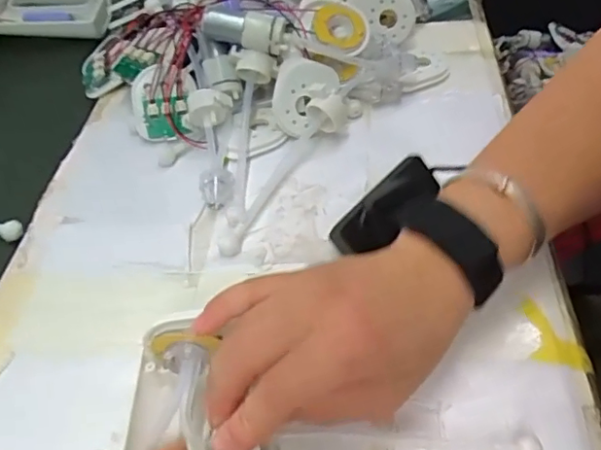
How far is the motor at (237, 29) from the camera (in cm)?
41.1
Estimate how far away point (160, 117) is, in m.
0.419
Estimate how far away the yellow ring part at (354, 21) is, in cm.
43.1
